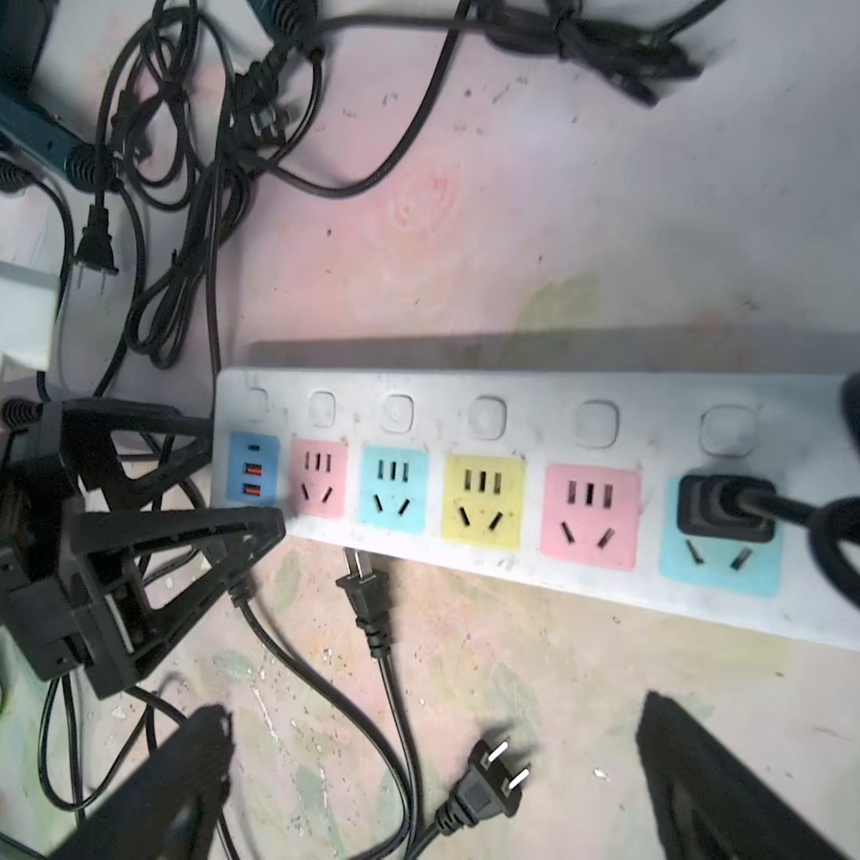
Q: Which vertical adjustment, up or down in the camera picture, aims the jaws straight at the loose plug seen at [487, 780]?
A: down
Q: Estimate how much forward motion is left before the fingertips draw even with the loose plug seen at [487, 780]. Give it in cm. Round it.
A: 6 centimeters
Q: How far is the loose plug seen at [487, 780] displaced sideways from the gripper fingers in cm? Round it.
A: right 3 centimeters
